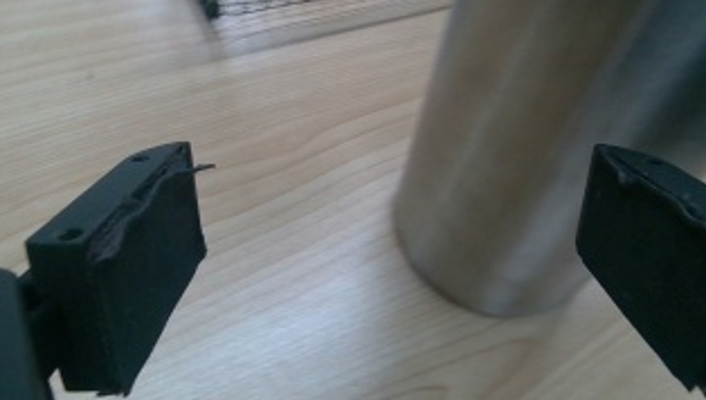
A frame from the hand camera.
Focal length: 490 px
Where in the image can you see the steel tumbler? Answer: (603, 77)
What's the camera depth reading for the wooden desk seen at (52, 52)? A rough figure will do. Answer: 254 mm
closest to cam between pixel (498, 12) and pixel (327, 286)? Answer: Pixel (498, 12)
